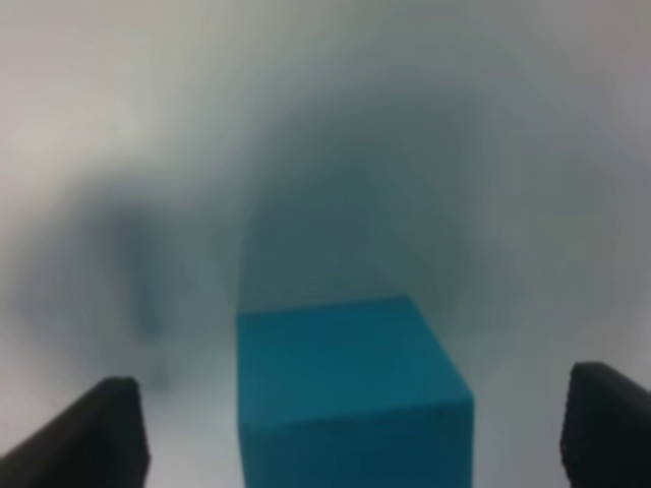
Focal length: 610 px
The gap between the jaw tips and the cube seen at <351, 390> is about 2.2 centimetres.
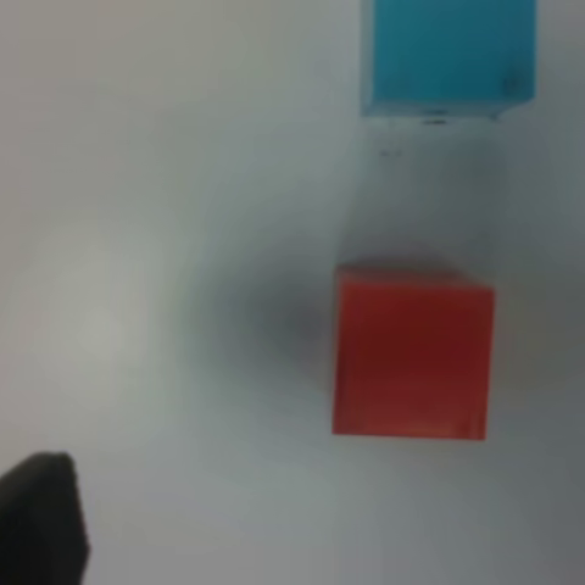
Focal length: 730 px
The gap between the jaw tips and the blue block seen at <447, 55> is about 10.3 centimetres.
